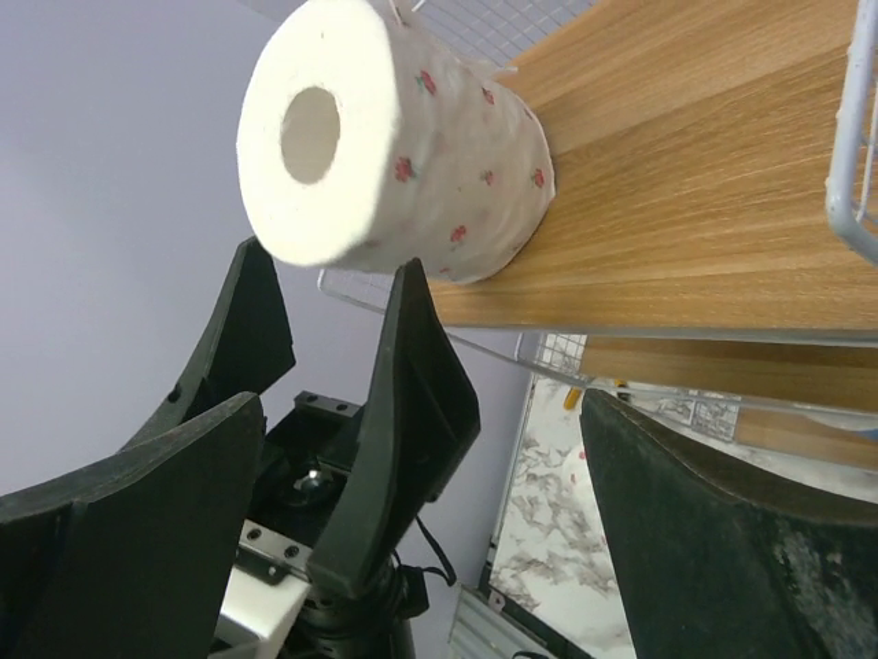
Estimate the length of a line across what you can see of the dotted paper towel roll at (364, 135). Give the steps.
Real size: about 14.6 cm
Endpoints: (240, 123), (549, 155)
Size in pixels = sqrt((549 - 240)^2 + (155 - 123)^2) = 311 px
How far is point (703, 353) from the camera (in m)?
0.363
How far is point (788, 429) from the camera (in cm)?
52.7
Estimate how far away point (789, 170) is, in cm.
17.2
